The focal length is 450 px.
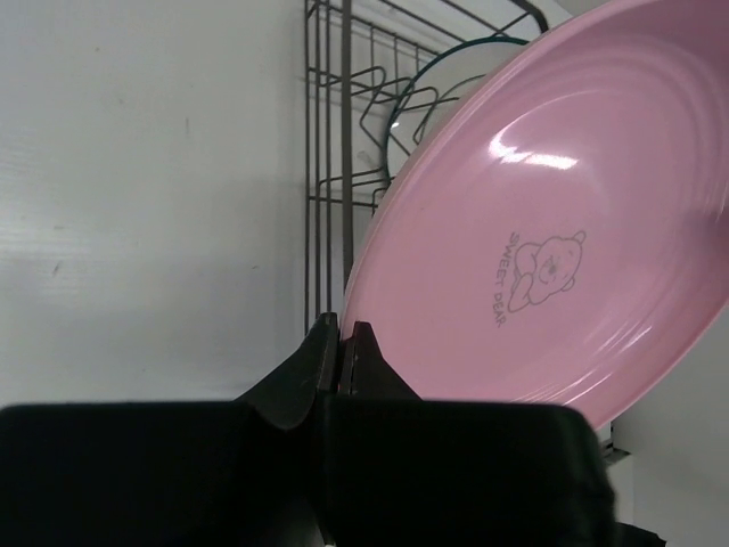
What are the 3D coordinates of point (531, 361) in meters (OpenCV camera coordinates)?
(0.079, 0.040, 0.211)

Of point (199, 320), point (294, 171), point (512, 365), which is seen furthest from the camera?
point (294, 171)

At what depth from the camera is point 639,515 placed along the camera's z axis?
80.8 cm

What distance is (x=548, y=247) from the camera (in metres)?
0.180

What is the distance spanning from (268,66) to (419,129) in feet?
0.587

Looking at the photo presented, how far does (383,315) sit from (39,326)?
0.239 meters

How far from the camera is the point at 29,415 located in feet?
0.110

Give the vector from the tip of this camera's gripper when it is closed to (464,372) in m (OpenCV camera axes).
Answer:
(0.049, 0.024, 0.043)

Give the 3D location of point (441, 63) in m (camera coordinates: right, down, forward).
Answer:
(0.087, -0.243, 0.504)

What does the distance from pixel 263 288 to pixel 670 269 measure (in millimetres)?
278

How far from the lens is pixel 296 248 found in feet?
1.274

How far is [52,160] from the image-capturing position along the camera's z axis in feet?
0.914

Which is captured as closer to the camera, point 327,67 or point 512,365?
point 512,365

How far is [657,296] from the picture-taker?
21.6 centimetres

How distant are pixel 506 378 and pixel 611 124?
0.116m

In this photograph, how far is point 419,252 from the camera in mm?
151

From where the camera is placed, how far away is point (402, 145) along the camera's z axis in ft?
1.535

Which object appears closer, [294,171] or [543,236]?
[543,236]

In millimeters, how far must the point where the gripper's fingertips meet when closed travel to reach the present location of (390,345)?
22

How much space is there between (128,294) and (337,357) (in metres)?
0.250

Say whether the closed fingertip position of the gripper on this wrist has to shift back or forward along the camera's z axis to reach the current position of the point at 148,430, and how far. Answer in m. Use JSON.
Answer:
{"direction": "back", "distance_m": 0.117}

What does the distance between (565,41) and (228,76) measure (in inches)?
11.66

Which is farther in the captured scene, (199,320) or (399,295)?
(199,320)

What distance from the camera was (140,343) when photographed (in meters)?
0.309

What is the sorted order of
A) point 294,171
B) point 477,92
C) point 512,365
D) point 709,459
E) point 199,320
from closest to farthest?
point 477,92, point 512,365, point 199,320, point 294,171, point 709,459

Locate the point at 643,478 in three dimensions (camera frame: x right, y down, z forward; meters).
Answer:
(0.505, 0.363, 0.801)

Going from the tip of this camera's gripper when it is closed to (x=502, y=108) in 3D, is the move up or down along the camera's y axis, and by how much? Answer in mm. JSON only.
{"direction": "up", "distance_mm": 68}
